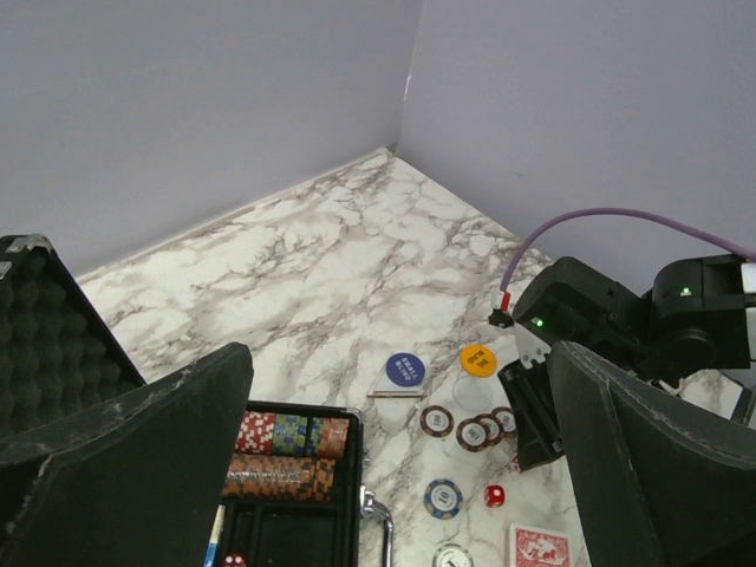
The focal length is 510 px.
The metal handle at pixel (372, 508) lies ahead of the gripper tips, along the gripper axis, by 2.8 in.
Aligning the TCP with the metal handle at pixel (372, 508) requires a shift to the left.
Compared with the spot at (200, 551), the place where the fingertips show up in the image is higher.
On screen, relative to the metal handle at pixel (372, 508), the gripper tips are higher.
